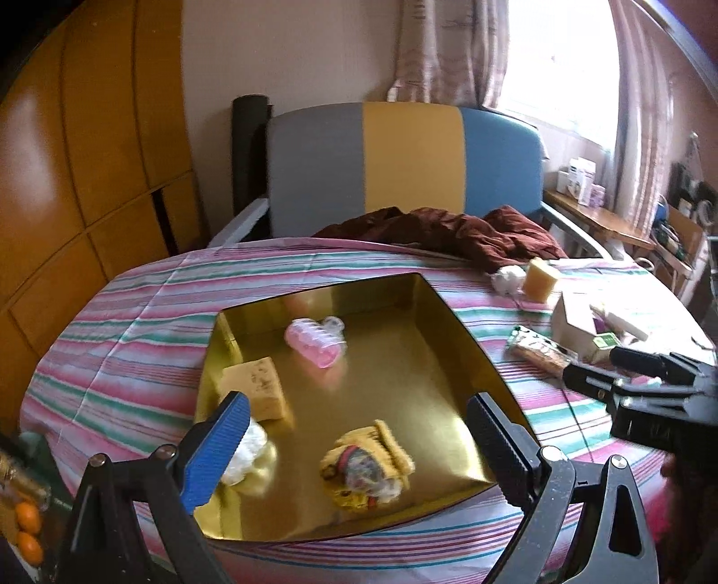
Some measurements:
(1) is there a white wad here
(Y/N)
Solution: Y
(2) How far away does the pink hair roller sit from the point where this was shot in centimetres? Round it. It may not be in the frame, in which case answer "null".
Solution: 30
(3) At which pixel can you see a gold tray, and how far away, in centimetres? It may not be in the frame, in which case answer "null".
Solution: 471,341, 27 centimetres
